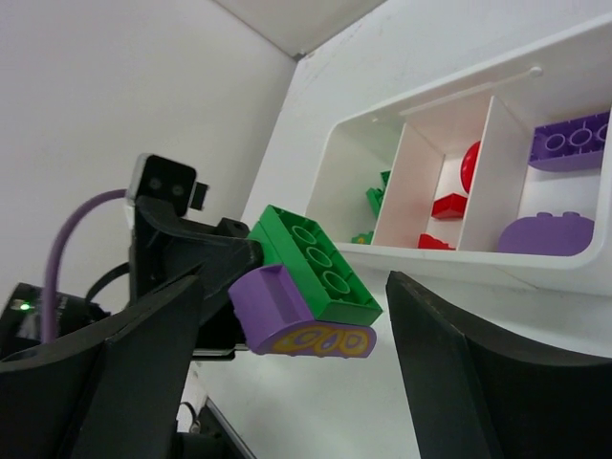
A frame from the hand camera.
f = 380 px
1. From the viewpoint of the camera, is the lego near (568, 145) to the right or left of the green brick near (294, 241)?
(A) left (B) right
B
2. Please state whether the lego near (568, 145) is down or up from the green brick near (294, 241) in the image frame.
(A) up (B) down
A
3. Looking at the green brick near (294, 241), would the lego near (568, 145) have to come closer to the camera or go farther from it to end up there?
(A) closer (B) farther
A
